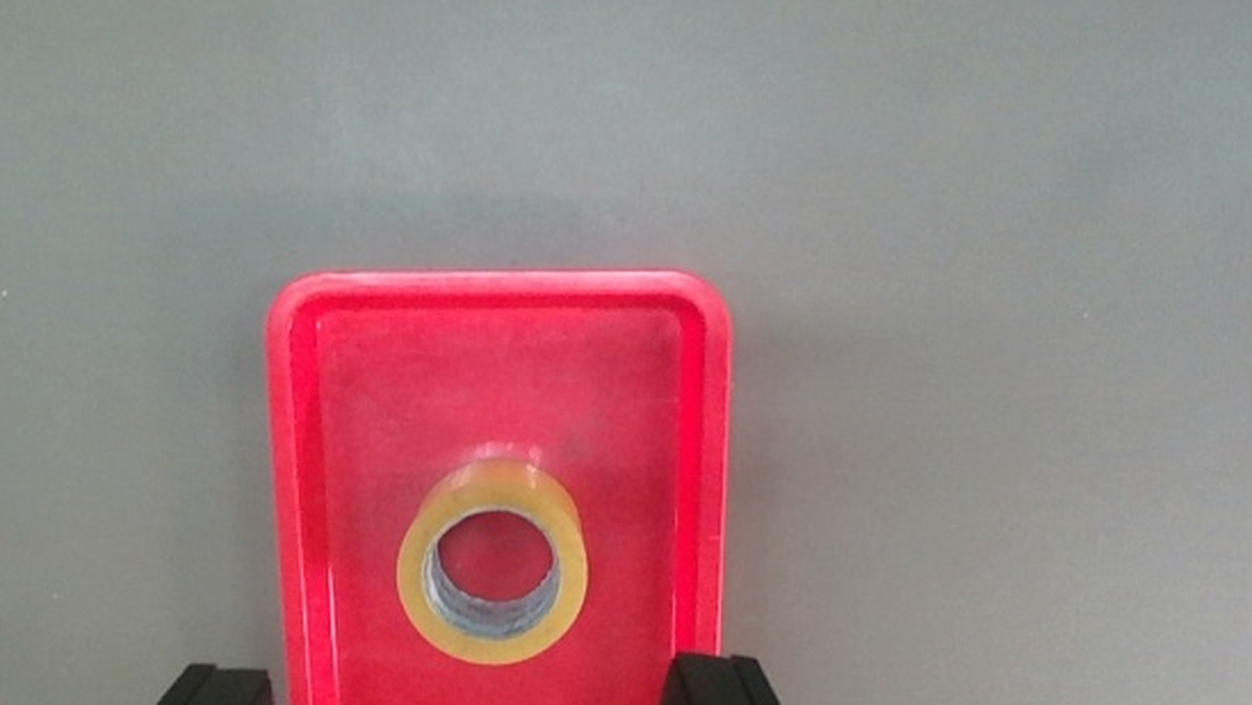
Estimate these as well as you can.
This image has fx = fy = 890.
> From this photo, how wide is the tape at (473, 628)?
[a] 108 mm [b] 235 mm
a
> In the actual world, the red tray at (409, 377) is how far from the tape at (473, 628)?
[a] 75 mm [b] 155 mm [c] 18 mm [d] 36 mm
b
